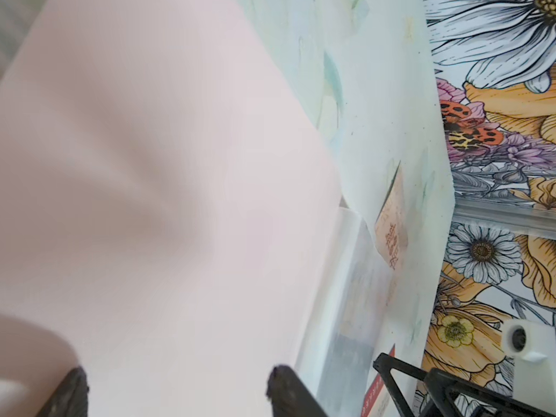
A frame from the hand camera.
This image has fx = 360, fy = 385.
depth reading for pixel (154,14):
11.0 cm
far object pixel (256,29) vs pixel (468,18):
pixel (468,18)
pixel (127,13) depth:
10.1 cm
camera range to pixel (318,132):
24.7 cm
pixel (541,222) distance from pixel (127,13):
94.2 cm
farther from viewpoint pixel (378,222) vs pixel (541,222):
pixel (541,222)
